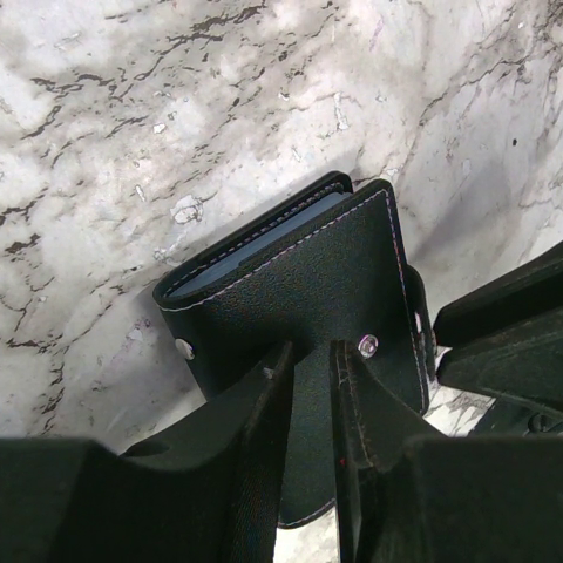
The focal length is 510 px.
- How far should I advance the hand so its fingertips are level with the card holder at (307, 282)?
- Roughly 1.4 cm.
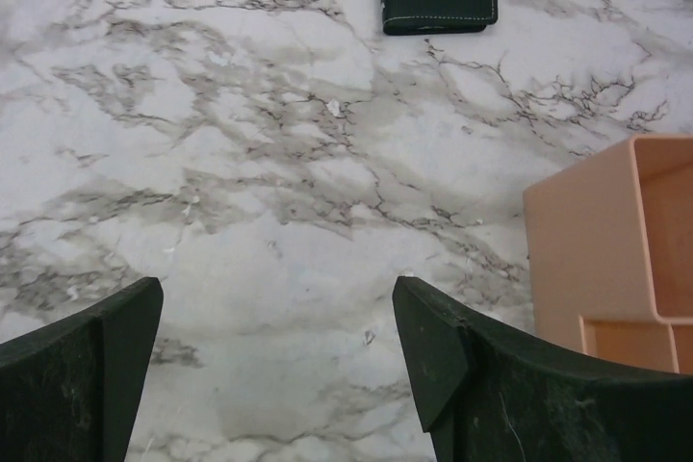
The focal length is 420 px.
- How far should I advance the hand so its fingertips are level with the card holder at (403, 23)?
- Roughly 20.8 cm.
